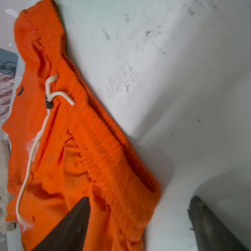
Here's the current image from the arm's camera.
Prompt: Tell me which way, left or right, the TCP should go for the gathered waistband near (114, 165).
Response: Left.

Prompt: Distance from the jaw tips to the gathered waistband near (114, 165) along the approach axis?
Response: 3.7 cm.

